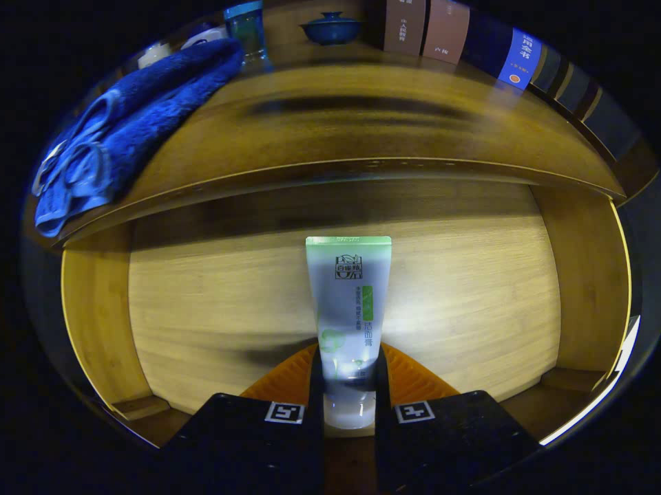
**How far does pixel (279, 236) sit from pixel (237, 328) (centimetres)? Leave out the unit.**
9.7

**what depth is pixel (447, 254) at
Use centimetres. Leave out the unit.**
17.0

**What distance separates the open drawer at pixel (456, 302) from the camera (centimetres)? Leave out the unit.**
15.9

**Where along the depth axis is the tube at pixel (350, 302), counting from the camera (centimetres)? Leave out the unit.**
10.4

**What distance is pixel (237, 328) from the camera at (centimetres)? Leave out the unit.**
16.9

